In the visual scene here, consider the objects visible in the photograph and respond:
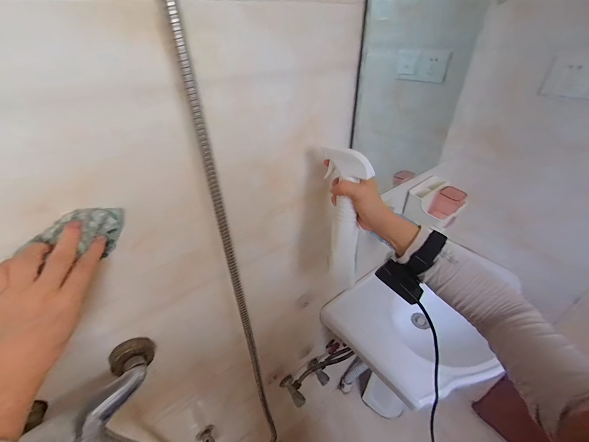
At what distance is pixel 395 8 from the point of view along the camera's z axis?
887 mm

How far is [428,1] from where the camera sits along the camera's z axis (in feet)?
2.46

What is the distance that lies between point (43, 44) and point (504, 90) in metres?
0.84

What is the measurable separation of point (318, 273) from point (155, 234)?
0.38 meters

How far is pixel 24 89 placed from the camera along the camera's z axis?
231 millimetres

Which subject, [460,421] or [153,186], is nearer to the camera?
[153,186]

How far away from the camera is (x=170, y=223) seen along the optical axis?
14.58 inches

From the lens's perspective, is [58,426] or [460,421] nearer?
[58,426]

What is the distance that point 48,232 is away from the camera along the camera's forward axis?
0.27m

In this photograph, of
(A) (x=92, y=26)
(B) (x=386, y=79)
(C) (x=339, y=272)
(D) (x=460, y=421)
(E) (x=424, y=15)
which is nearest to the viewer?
(A) (x=92, y=26)

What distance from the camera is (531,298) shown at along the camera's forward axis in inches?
39.39

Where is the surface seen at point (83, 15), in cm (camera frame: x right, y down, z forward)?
(-18.3, -17.8, 22.6)

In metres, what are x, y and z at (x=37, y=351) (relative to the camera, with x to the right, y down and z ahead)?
(-0.231, 0.117, 0.235)

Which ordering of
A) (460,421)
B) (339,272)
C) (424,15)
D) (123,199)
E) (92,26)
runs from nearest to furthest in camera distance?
(92,26), (123,199), (339,272), (424,15), (460,421)

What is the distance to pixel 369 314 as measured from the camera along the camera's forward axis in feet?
2.45

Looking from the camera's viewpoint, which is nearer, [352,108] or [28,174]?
[28,174]

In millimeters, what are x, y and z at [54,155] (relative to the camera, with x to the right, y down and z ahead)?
(-241, -65, 262)

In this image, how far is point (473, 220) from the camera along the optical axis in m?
0.86

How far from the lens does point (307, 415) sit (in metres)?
1.22

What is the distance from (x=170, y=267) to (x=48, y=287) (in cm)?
16.2

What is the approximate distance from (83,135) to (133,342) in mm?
306

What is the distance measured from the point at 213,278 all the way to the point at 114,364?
0.18m

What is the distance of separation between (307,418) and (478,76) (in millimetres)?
1462
